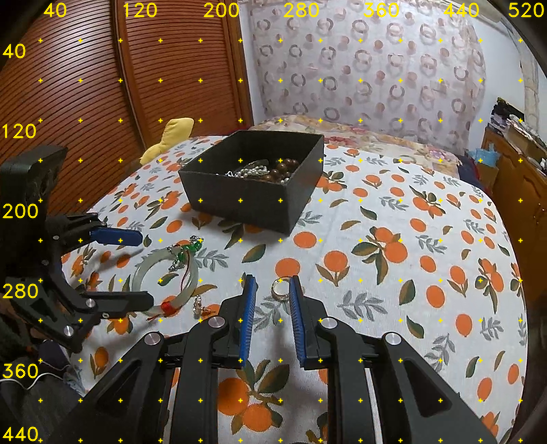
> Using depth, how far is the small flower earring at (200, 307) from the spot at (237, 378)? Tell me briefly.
roughly 2.5 inches
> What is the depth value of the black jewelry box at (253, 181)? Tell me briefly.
Around 6.8 inches.
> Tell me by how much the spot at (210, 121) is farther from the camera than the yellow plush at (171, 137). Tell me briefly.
Something like 18.8 inches.
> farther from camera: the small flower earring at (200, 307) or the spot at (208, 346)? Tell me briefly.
The small flower earring at (200, 307), I'd say.
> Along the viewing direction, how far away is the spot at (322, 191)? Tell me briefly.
Around 9.8 inches.
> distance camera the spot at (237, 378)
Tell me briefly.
4.4 inches.
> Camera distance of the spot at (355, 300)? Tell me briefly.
Maybe 5.7 inches.
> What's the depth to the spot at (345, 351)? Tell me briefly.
Roughly 2.4 inches from the viewpoint.
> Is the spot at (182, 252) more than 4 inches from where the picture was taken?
Yes.
